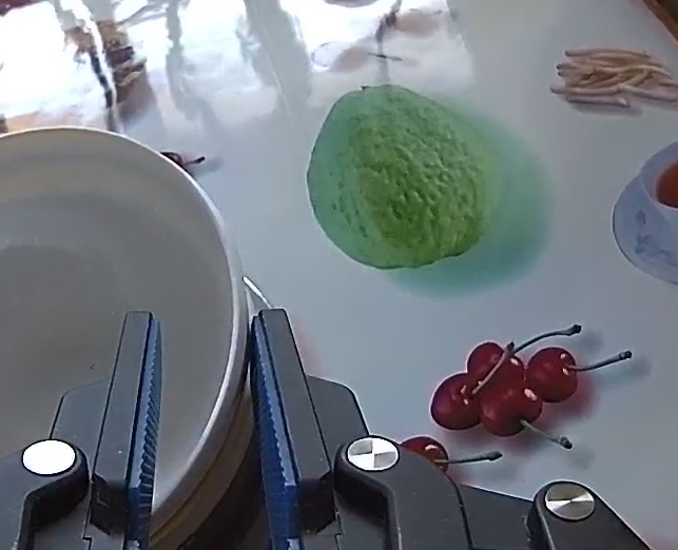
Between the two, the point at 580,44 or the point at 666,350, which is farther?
the point at 580,44

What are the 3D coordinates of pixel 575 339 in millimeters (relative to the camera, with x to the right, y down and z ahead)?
(79, 24, 207)

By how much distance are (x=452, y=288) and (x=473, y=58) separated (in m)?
0.119

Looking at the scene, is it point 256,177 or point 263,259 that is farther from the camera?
point 256,177

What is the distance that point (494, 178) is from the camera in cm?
24.5

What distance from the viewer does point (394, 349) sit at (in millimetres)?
212

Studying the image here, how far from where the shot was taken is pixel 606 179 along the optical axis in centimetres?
24.0

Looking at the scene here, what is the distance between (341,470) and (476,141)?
196 millimetres

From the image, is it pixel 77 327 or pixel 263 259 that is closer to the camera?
pixel 77 327

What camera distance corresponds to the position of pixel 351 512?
0.081 meters

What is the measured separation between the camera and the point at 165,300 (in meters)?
0.144

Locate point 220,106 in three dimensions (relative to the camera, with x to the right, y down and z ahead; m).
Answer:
(-0.051, -0.074, 0.276)

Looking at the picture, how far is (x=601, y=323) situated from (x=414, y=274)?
68 millimetres

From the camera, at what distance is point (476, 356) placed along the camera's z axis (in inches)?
8.18

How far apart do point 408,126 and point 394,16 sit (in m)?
0.077

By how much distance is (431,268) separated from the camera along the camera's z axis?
227 millimetres

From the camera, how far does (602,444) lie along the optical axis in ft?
0.616

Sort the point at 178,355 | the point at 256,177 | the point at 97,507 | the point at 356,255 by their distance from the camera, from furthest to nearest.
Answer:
1. the point at 256,177
2. the point at 356,255
3. the point at 178,355
4. the point at 97,507

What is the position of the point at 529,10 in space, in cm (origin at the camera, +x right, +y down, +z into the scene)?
(10.0, -12.5, 29.5)

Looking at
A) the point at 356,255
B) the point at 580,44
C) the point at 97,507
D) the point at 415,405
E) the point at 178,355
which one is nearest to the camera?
the point at 97,507

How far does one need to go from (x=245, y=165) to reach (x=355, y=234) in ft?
0.187

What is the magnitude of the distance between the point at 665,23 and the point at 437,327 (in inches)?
8.22

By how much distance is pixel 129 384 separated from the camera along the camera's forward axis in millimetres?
96
